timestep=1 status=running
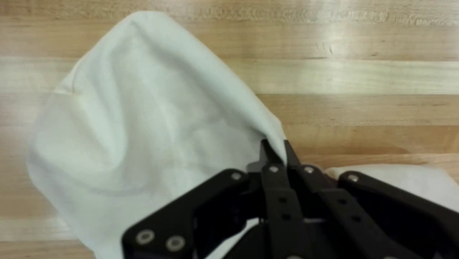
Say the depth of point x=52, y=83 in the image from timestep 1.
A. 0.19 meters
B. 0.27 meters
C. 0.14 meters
A. 0.19 meters
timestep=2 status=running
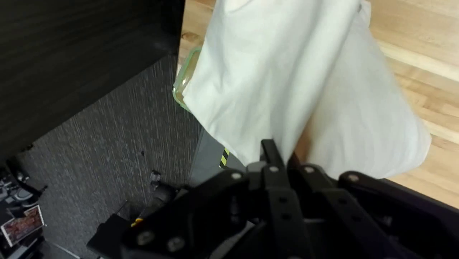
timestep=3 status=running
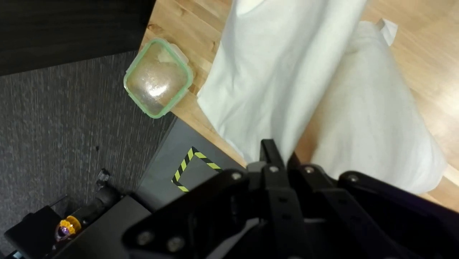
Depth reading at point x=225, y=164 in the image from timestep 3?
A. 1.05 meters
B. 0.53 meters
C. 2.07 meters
C. 2.07 meters
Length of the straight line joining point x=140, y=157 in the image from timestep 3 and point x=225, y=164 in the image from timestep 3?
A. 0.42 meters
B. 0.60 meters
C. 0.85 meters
C. 0.85 meters
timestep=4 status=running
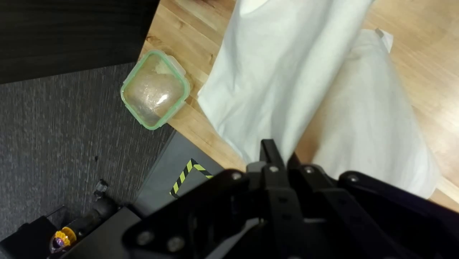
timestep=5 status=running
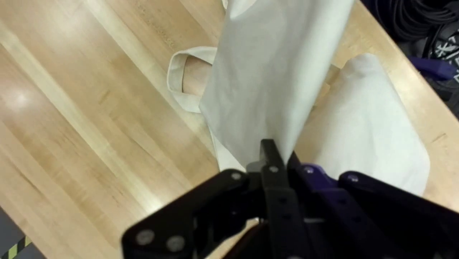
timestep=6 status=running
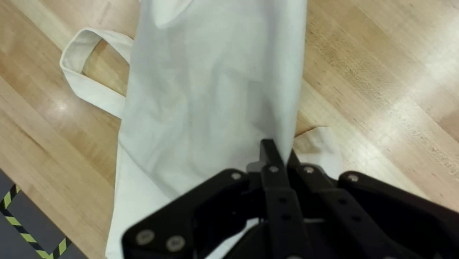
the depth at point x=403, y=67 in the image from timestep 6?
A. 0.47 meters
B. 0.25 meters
B. 0.25 meters
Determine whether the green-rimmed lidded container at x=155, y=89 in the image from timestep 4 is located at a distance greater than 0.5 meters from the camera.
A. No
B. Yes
B. Yes
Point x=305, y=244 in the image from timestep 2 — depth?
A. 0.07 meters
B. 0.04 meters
A. 0.07 meters
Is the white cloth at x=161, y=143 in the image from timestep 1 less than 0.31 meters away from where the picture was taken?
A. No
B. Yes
B. Yes
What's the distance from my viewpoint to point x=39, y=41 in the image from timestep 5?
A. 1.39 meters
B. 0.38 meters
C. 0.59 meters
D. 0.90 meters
B. 0.38 meters
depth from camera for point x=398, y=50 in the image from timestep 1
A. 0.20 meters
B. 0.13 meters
A. 0.20 meters
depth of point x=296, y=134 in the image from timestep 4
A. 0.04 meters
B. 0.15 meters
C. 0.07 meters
B. 0.15 meters
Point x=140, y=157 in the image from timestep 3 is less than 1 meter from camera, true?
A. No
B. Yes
A. No
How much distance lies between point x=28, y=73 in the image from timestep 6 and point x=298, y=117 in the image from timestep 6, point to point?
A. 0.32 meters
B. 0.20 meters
A. 0.32 meters
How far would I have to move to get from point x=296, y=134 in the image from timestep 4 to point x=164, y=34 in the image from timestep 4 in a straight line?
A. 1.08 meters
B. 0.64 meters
B. 0.64 meters
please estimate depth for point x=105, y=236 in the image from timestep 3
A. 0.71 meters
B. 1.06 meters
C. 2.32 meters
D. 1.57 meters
C. 2.32 meters
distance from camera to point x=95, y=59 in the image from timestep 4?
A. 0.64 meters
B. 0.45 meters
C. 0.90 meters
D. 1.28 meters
C. 0.90 meters
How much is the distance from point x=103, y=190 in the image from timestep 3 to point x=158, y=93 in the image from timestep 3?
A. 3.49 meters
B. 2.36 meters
B. 2.36 meters
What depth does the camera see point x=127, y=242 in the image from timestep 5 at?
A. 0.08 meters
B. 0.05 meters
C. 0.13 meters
A. 0.08 meters
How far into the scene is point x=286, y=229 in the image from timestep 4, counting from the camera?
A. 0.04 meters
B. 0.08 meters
B. 0.08 meters
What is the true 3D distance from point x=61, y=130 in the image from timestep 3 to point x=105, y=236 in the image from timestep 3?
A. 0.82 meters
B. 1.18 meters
B. 1.18 meters
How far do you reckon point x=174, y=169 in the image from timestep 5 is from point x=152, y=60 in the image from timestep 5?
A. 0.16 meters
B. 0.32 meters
A. 0.16 meters
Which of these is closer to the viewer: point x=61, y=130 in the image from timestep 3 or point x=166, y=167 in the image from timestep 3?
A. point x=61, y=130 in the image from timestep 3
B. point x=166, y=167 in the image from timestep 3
B. point x=166, y=167 in the image from timestep 3
